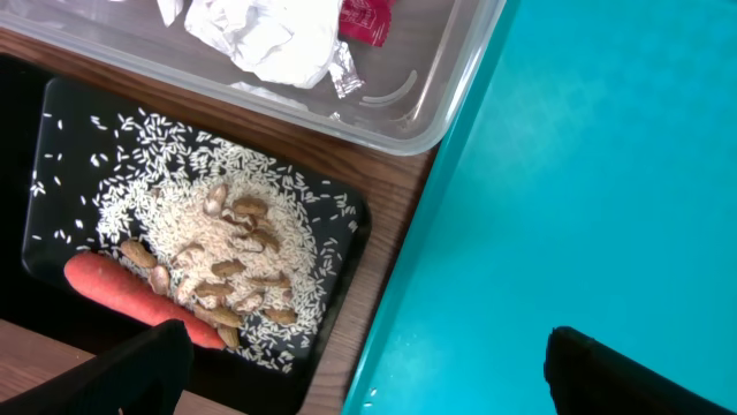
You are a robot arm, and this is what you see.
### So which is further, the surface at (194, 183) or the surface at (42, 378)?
surface at (42, 378)

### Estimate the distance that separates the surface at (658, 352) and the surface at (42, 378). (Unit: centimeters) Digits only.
51.6

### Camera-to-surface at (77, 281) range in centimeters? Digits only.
27.7

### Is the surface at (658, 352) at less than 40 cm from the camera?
yep

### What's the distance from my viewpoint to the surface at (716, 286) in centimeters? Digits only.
25.9

